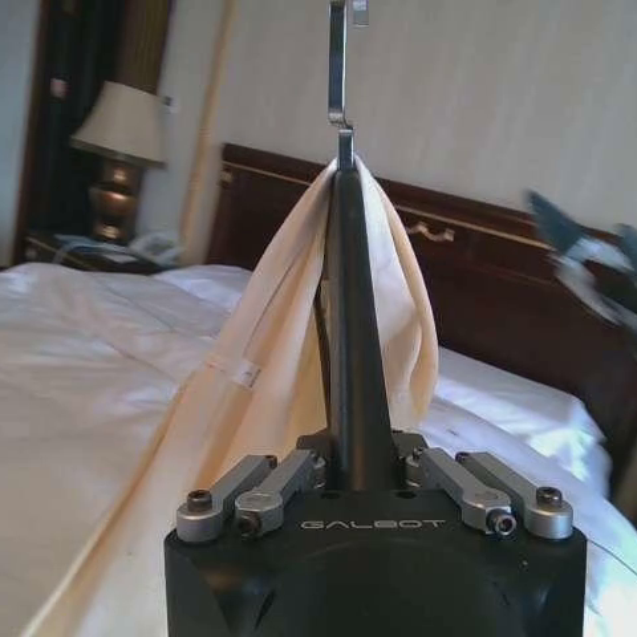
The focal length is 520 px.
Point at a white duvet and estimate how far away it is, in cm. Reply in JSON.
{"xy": [44, 370], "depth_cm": 107.9}
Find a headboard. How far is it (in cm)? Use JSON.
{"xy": [502, 308], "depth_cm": 183.3}
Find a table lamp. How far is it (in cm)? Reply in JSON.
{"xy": [121, 129], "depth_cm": 234.8}
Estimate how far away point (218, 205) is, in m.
2.413
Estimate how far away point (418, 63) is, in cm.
195.1
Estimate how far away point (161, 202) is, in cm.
269.5
